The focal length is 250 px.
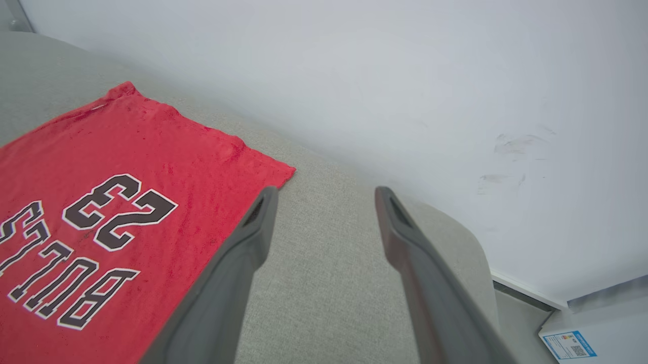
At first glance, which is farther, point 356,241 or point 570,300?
point 570,300

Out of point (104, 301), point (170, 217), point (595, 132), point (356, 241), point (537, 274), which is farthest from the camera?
point (537, 274)

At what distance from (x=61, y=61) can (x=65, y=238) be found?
42.3 cm

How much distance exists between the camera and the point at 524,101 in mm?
427

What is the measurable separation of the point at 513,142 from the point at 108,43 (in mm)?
1028

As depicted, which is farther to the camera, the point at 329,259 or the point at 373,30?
the point at 373,30

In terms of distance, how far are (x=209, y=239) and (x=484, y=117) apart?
1.682 feet

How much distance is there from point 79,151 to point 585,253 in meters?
1.045

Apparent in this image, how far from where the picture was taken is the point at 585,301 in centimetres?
66.2

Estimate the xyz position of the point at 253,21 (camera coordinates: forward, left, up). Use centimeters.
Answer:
(49.5, 13.8, 31.7)

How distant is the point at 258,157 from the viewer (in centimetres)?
40.9

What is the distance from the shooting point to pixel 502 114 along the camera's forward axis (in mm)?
453

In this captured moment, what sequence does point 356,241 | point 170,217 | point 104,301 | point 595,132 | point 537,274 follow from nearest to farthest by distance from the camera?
1. point 104,301
2. point 170,217
3. point 356,241
4. point 595,132
5. point 537,274

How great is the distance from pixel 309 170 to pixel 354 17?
0.927 ft

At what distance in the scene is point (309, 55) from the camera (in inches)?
19.81

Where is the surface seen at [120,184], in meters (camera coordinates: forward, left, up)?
(0.311, 0.259, -0.008)

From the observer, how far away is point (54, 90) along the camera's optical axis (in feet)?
1.287

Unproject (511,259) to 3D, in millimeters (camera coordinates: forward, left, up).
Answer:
(680, -534, -230)

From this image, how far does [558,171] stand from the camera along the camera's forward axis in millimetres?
481

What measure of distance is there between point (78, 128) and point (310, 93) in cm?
40.6

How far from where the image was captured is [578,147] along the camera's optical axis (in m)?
0.440

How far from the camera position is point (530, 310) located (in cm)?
77.0
